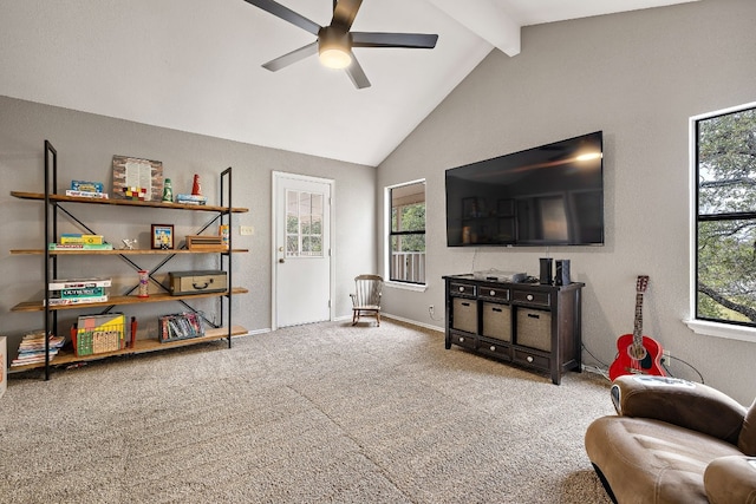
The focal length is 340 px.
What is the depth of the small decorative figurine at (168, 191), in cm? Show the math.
Edge pixels: (168, 178), (168, 202)
Physical size: about 24.7 cm
Size in the image = 202 - 178 = 24 px
Distance = focal length * physical size / size in the image = 340 * 24.7 / 24 = 349.9 cm
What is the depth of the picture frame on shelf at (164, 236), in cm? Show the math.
Edge pixels: (162, 224), (162, 249)
Physical size: about 27.2 cm
Size in the image = 249 - 224 = 25 px
Distance = focal length * physical size / size in the image = 340 * 27.2 / 25 = 369.9 cm
